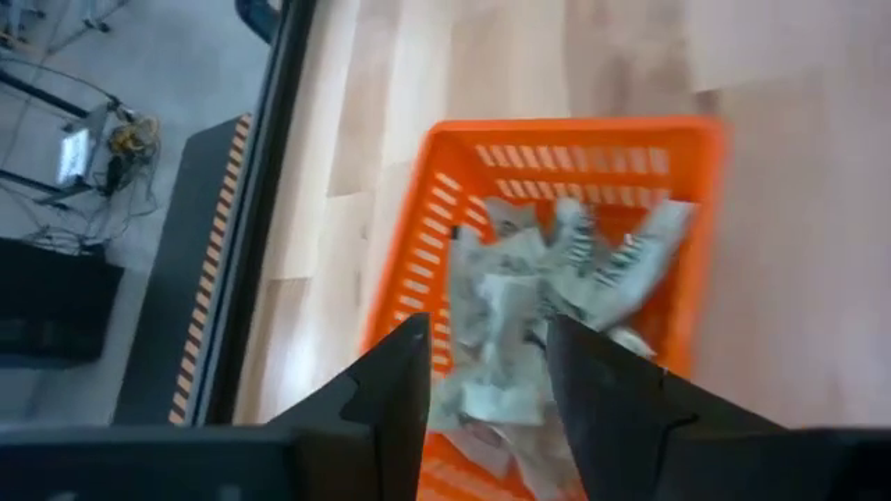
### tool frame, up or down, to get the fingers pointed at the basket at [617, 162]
up

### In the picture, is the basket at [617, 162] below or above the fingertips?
above

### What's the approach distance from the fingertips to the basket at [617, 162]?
7.0 centimeters

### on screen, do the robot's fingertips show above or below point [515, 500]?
above

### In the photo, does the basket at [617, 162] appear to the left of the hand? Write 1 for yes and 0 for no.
0

